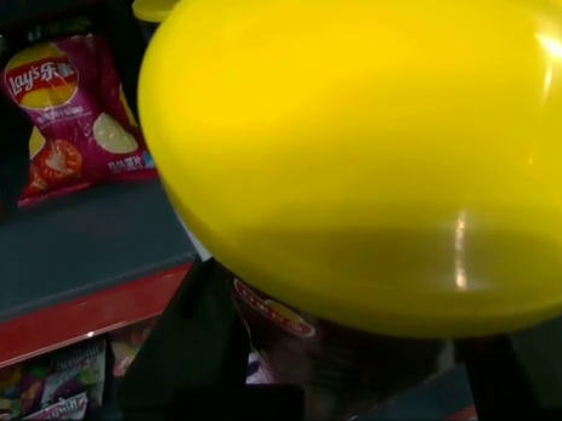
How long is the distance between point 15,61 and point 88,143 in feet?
0.39

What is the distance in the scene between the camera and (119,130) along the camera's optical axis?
1.600ft

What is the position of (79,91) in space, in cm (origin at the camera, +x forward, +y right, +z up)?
(47.1, -22.3, 13.3)

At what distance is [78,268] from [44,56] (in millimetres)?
244

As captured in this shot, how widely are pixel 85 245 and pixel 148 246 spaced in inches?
2.78

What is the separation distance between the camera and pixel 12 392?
2.468 feet

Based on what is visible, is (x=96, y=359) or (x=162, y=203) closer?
(x=162, y=203)

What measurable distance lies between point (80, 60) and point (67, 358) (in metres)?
0.57

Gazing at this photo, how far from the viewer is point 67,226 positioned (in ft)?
1.52

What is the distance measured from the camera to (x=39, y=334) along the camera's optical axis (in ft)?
1.26

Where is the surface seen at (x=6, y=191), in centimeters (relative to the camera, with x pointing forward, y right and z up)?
(51.8, -33.0, 2.3)

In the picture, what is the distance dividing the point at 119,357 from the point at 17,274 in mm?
411

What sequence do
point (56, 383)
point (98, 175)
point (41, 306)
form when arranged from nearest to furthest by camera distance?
point (41, 306) → point (98, 175) → point (56, 383)

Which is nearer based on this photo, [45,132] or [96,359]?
[45,132]

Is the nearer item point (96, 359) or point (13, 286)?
point (13, 286)

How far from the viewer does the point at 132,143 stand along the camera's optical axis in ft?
1.62

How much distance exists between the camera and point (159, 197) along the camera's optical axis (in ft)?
1.58

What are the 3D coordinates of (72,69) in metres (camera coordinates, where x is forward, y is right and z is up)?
(0.474, -0.232, 0.158)

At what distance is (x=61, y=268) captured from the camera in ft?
1.35

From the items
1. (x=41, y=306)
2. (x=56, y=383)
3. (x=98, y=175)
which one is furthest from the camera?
(x=56, y=383)

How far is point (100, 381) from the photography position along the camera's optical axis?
73.7cm

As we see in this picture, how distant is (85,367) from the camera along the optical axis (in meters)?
0.77

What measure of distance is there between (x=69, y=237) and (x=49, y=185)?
0.08 metres
